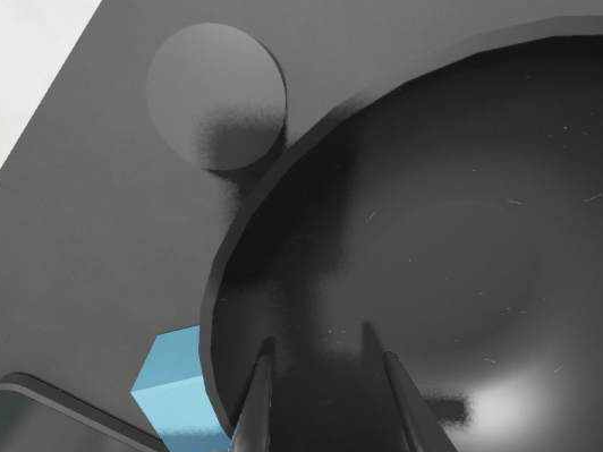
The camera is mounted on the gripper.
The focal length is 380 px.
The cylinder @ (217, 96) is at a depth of 3 inches.
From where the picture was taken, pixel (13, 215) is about 5 inches away.
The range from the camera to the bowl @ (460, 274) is 5 inches.
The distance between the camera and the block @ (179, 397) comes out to 5 inches.
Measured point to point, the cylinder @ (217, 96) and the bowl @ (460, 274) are 4 inches apart.
